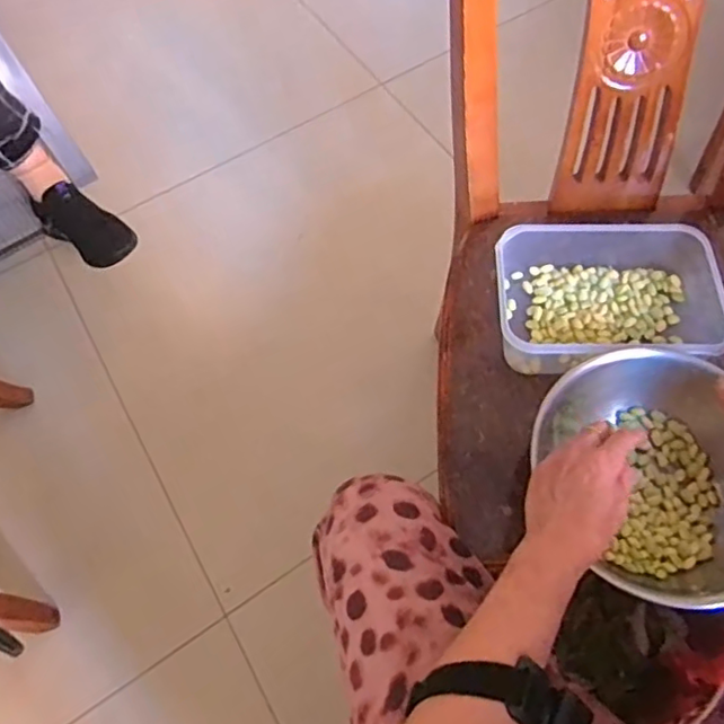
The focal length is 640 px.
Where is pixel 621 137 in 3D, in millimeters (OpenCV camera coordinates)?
(293, -253, 684)

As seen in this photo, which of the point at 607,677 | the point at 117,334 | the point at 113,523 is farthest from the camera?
the point at 117,334

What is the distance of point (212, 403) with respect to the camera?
1163 mm

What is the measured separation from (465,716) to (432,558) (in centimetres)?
16.0

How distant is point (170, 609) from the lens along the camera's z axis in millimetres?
1016

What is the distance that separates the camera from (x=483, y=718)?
383 millimetres

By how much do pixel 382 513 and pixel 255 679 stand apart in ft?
1.777

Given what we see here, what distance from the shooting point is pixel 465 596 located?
527 millimetres

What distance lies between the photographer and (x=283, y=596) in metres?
1.019

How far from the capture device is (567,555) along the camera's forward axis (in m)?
0.450

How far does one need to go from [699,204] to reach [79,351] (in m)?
1.070

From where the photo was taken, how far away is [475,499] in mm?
606

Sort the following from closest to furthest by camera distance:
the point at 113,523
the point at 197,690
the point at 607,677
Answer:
the point at 607,677 < the point at 197,690 < the point at 113,523

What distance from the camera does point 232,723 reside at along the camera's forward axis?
94.0 cm

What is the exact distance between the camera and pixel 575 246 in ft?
2.248

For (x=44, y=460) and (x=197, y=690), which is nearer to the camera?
(x=197, y=690)

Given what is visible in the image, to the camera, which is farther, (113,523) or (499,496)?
(113,523)

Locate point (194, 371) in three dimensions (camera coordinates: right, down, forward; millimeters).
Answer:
(-302, 14, 1184)

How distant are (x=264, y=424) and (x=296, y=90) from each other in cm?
87.4

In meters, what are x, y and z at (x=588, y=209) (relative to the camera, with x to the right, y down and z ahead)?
(0.276, -0.187, 0.750)

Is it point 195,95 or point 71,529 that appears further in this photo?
point 195,95

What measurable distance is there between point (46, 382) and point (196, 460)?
335mm

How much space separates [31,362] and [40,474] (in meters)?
0.229
